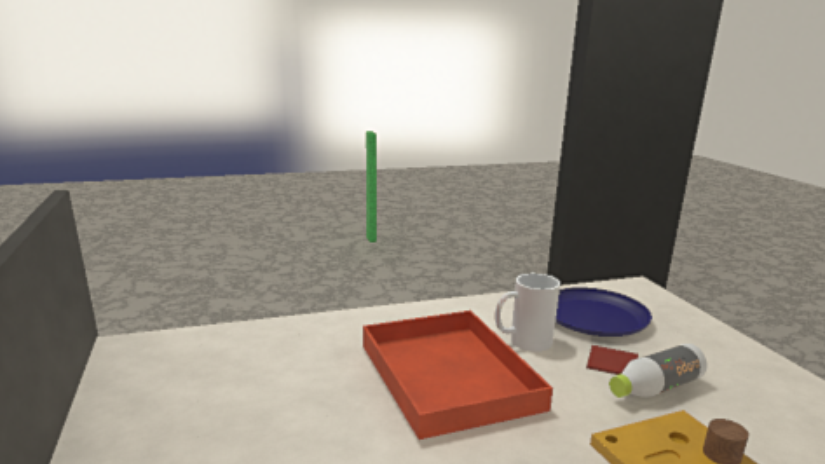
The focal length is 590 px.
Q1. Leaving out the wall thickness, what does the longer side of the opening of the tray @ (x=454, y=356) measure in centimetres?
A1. 25 centimeters

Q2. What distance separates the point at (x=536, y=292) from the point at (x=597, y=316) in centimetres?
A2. 22 centimeters

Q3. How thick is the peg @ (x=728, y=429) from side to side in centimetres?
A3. 4 centimeters

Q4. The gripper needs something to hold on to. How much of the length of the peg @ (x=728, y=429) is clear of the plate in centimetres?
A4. 4 centimeters

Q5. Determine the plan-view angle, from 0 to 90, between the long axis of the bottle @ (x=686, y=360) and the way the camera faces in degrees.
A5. 60 degrees

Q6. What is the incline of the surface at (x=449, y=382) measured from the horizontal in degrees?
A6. 0 degrees

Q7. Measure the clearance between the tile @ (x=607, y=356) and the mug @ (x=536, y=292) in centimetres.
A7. 6 centimeters

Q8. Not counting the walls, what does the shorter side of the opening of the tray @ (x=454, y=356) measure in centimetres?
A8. 19 centimeters

